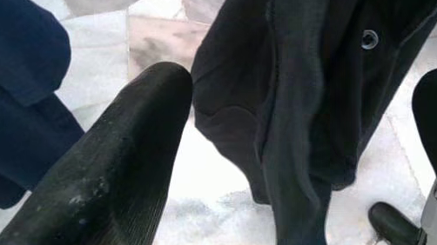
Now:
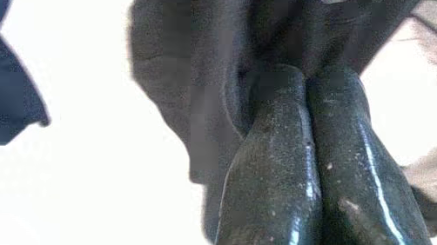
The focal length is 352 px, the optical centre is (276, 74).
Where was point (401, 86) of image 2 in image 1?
out of view
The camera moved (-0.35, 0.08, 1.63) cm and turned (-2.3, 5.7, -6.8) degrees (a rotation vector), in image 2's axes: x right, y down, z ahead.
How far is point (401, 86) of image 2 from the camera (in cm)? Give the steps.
Same point in image 1: out of view, so can't triangulate
Depth ≈ 95.1 cm
